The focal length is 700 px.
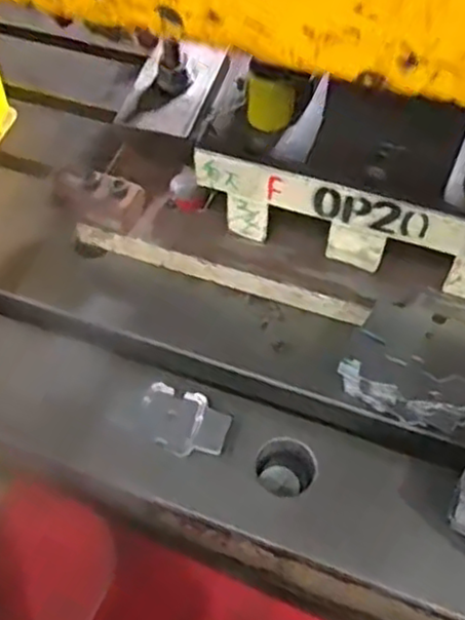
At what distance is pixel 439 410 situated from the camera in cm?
58.9

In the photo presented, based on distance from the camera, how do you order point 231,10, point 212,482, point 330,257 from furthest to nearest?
point 330,257
point 212,482
point 231,10

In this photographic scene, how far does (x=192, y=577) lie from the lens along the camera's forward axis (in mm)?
642

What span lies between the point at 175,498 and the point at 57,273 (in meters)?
0.278

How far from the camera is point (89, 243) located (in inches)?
28.63

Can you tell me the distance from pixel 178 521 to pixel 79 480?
9.5 centimetres

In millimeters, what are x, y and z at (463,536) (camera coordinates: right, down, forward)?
(183, 181, 561)

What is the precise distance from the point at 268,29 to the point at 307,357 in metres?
0.430

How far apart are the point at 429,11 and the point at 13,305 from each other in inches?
21.25

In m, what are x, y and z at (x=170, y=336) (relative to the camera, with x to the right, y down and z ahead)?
(-0.059, 0.026, 0.668)

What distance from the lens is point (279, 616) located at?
634 mm

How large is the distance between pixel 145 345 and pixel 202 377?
0.217 feet

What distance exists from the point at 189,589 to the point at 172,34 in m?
0.519

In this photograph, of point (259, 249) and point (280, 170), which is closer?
point (280, 170)

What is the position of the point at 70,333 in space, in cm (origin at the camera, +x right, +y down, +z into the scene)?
(-15.8, 2.3, 67.4)

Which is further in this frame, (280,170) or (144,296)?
(144,296)

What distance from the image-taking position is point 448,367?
0.608 metres

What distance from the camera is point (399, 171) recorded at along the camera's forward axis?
0.612 m

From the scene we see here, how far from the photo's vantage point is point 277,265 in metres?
0.686

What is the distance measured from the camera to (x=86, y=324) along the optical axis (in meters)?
0.676

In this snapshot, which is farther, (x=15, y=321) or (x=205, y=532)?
(x=15, y=321)

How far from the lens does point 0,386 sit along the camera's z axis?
0.667 metres

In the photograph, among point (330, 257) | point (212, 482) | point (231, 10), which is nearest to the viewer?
point (231, 10)
